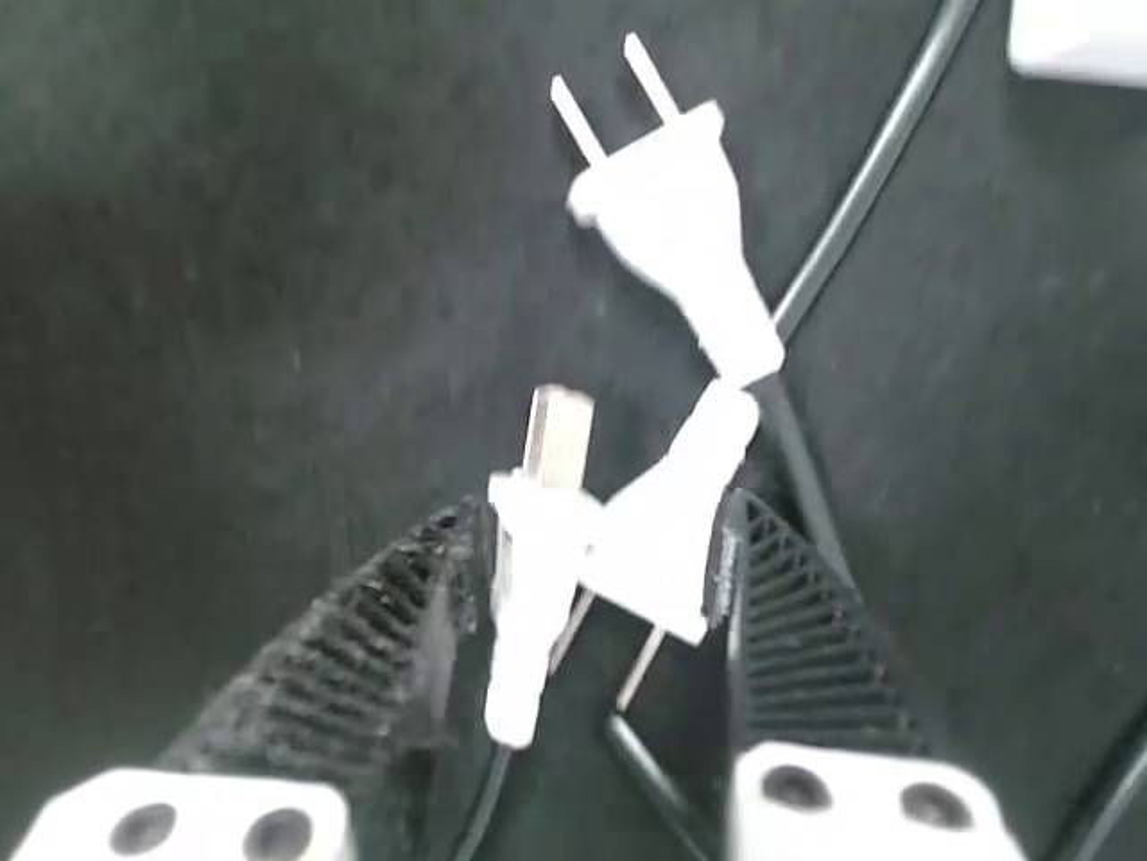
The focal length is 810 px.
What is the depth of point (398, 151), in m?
0.126
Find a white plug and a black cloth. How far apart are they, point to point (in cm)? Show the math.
White plug: pixel (664, 201), depth ~ 11.5 cm
Black cloth: pixel (296, 264), depth ~ 12.8 cm
Offset in the image plane ~ 5.6 cm
Depth offset = 12.8 - 11.5 = 1.3 cm
Total distance = sqrt(offset in the image plane**2 + depth offset**2) = sqrt(5.6**2 + 1.3**2) = 5.7 cm
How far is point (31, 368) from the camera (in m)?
0.128
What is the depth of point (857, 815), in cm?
7.2
